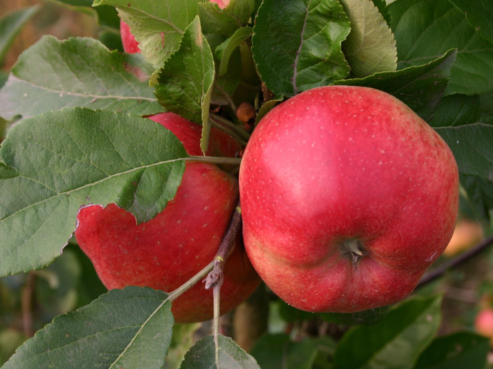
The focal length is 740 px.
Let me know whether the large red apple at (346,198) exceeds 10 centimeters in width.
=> no
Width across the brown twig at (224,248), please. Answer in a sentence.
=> The span of the brown twig at (224,248) from edge to edge is 0.5 centimeters.
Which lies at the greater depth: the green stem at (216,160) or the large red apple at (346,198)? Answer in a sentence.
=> When the green stem at (216,160) and the large red apple at (346,198) are compared by camera distance, the farther is the green stem.
